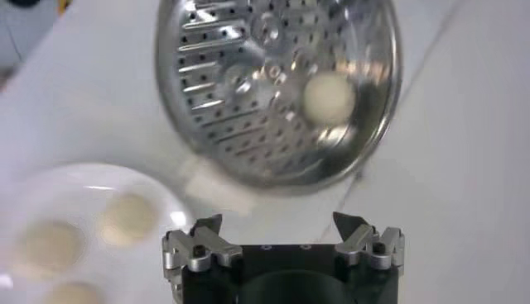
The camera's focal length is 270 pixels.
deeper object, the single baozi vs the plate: The plate.
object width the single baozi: 67 millimetres.
